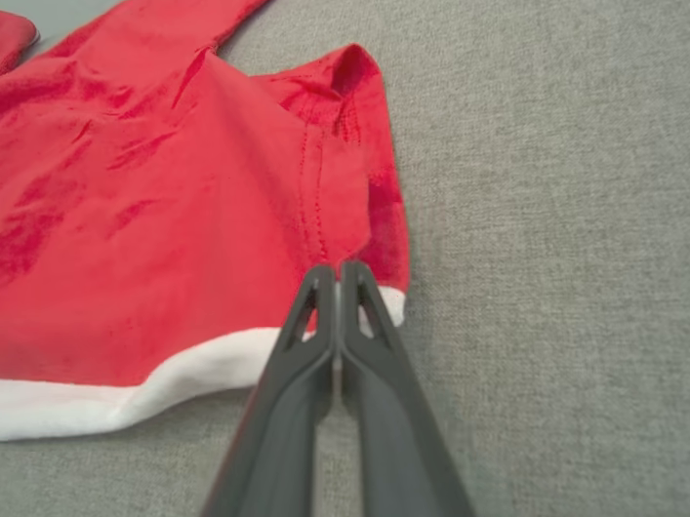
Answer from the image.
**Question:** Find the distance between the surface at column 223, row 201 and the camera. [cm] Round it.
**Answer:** 16 cm

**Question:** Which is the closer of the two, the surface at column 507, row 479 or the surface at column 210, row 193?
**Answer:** the surface at column 507, row 479

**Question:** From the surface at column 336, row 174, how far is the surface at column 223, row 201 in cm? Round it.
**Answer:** 5 cm

